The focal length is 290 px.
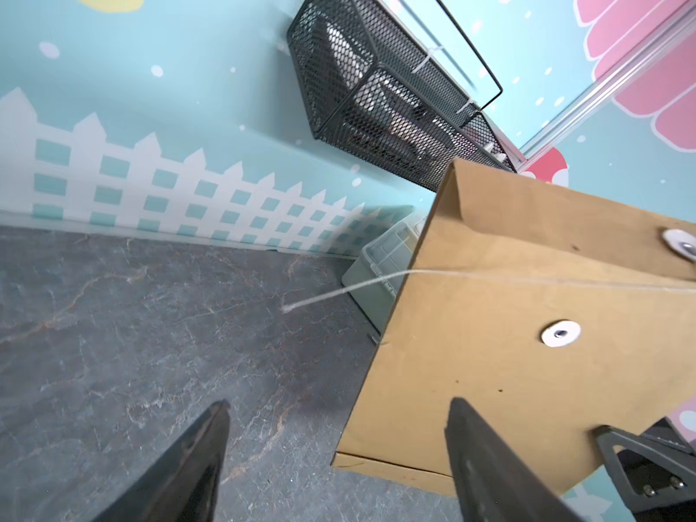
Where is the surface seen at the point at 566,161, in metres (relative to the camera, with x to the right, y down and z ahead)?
(0.520, -0.224, 0.713)

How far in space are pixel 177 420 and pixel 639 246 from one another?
45.7cm

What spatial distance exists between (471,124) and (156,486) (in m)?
0.61

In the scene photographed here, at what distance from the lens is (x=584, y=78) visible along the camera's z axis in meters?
0.64

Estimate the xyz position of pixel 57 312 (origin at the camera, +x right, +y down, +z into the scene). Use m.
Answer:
(-0.340, 0.056, 0.328)

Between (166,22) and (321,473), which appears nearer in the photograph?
(166,22)

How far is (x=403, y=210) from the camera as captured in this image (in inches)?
30.29

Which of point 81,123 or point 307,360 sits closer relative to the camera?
point 81,123

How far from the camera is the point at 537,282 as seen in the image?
0.586 ft

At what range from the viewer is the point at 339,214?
26.34 inches

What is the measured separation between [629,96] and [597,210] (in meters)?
0.70

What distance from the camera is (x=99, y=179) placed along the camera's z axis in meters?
0.38

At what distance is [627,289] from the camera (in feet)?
0.58

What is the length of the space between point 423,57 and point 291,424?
20.75 inches

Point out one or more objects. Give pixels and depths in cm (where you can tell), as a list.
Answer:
- thin white string (503, 276)
- white round body button (560, 332): 20.3 cm
- white round flap button (689, 248)

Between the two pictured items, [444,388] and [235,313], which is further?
[235,313]

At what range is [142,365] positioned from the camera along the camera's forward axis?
0.36 metres

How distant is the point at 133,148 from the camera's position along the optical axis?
14.50 inches
